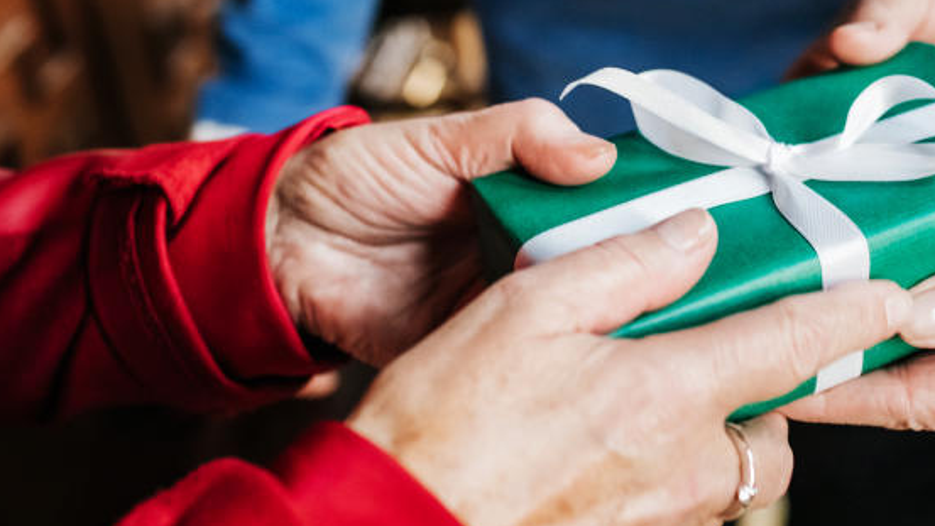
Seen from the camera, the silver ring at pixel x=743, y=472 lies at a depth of 36 centimetres.
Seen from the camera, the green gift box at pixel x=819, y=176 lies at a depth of 39 centimetres.
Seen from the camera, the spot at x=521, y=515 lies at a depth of 32 centimetres.
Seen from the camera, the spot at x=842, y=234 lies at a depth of 37 centimetres.
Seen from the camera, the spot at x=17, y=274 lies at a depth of 41 centimetres.
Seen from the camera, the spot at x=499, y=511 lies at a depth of 31 centimetres.
